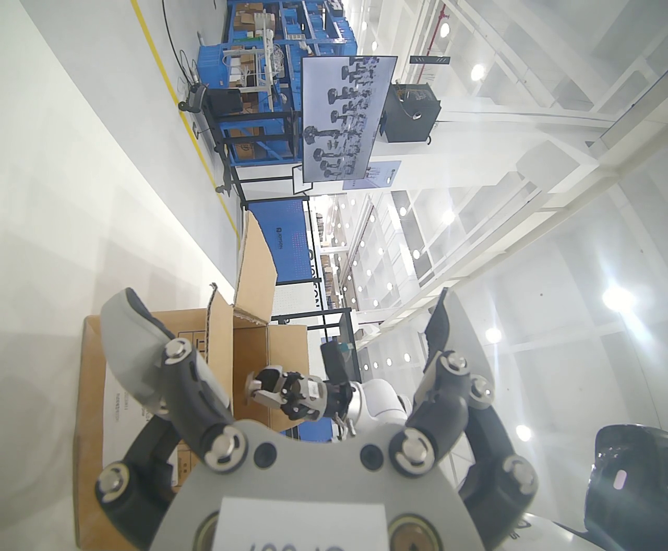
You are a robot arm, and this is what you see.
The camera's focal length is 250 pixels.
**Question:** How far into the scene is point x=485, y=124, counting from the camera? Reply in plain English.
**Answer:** The camera sees point x=485, y=124 at a depth of 323.1 centimeters.

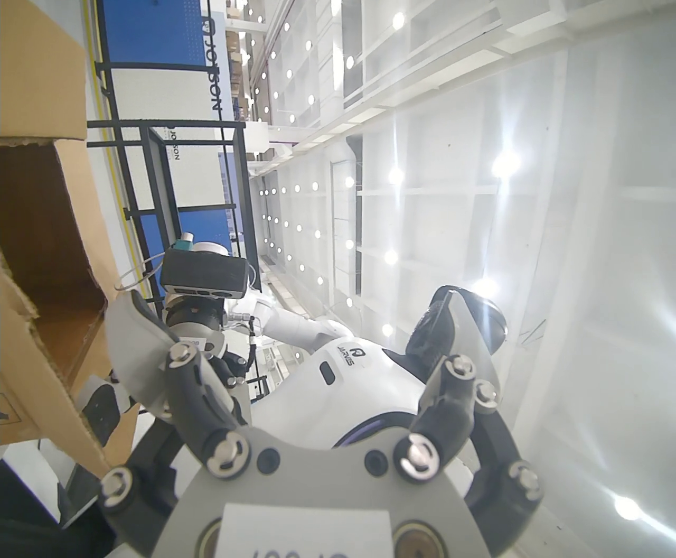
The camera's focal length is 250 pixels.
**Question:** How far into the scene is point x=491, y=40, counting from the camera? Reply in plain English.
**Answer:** The camera sees point x=491, y=40 at a depth of 315.2 centimeters.

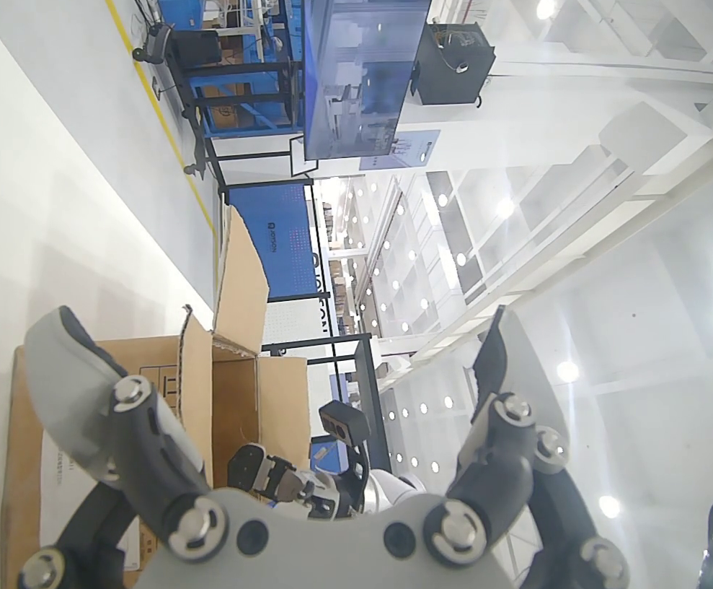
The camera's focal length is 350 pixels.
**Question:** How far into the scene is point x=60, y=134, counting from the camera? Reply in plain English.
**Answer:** The camera sees point x=60, y=134 at a depth of 31.7 centimeters.

